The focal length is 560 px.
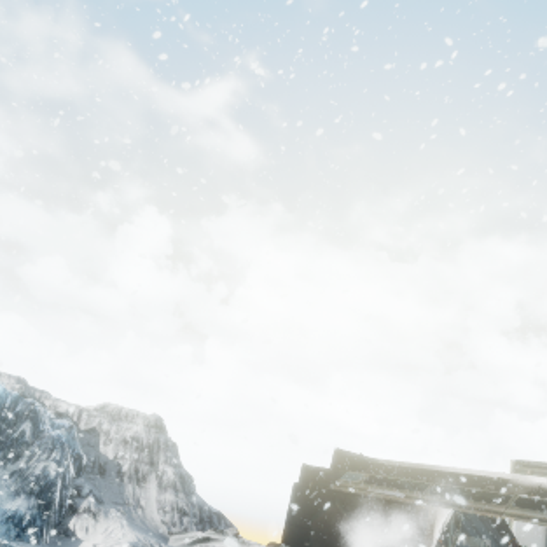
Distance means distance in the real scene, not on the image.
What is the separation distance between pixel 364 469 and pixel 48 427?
14062mm

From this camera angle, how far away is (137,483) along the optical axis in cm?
2499

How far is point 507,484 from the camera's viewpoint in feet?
64.3

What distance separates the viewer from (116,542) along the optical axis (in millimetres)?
19829

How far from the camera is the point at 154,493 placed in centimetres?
2487

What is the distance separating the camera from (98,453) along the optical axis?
1014 inches

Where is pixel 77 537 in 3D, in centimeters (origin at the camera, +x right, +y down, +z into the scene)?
(-669, 945, 2020)

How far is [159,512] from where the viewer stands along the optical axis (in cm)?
2410

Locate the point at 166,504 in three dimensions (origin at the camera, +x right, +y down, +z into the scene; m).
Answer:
(-4.42, 10.22, 24.53)

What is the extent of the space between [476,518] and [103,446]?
17799 millimetres

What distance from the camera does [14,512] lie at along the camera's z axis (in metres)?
19.4

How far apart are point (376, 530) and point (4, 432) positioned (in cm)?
1509

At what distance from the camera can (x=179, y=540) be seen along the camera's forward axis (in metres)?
22.6

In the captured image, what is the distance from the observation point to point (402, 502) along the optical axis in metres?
20.1

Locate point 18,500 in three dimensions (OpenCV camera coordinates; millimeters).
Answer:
(-8620, 8041, 20250)
